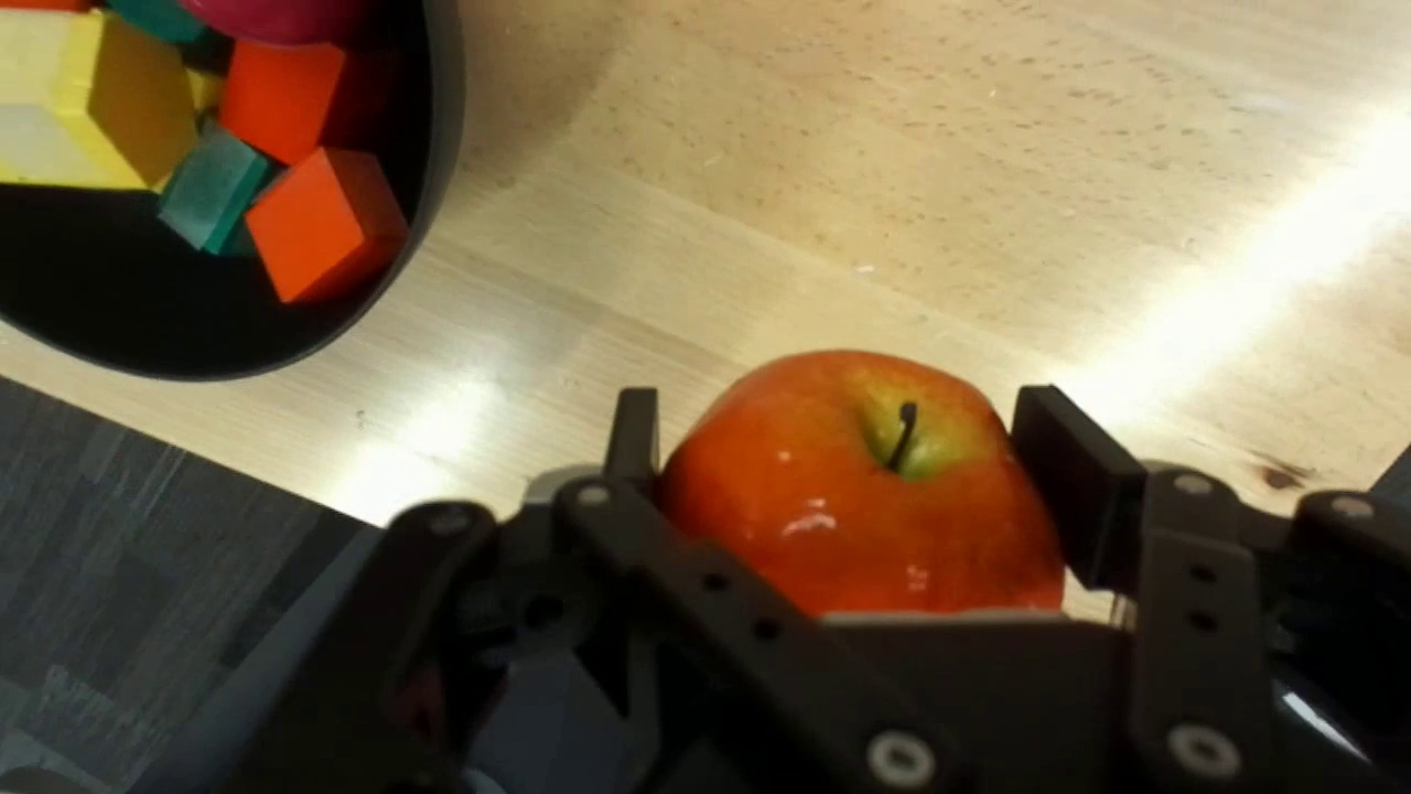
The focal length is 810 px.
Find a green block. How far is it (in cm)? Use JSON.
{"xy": [215, 188], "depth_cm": 22.5}
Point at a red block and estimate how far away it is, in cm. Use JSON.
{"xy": [325, 225], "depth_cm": 21.6}
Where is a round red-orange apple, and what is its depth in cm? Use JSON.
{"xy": [860, 497], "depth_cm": 13.2}
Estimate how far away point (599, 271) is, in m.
0.268
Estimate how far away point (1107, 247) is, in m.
0.246
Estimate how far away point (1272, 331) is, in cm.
25.0
